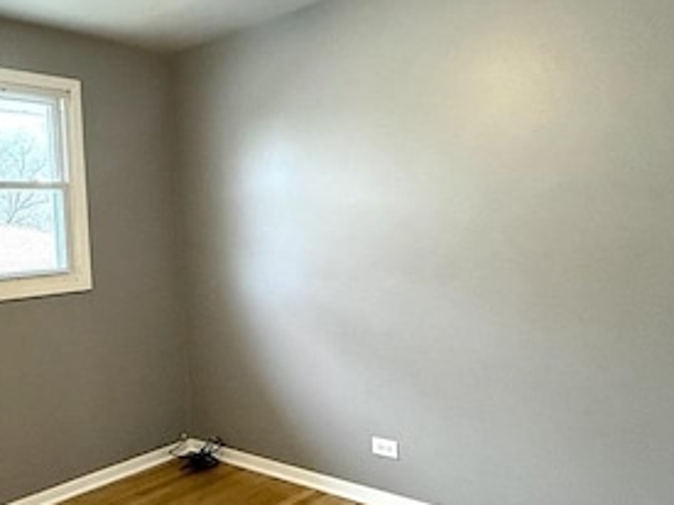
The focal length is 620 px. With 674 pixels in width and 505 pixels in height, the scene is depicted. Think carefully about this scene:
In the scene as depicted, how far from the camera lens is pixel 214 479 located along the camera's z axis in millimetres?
3548

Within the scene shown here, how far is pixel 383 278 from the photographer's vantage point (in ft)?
10.7

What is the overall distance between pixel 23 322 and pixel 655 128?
2.87 metres

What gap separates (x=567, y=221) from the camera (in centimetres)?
285

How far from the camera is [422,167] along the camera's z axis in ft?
10.2

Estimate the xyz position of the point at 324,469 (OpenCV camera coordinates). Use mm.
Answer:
(-117, 1180, 3482)

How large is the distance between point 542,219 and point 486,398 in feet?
2.69

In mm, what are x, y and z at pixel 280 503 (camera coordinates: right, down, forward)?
(-334, 1314, 3280)

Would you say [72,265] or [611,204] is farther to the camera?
[72,265]

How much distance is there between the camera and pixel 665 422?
8.98 feet

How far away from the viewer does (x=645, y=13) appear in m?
2.68

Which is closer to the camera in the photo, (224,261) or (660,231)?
(660,231)

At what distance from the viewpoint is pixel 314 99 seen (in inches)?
133

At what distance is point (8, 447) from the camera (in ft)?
9.31

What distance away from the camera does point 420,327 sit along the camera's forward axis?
10.4 ft

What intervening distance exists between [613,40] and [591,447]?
1581 mm

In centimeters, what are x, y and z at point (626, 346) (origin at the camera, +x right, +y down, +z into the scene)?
(102, 36, 278)

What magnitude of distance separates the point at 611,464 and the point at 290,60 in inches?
92.5

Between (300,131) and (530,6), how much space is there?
3.84ft

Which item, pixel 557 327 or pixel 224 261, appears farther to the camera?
pixel 224 261

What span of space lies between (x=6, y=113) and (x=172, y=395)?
203 centimetres
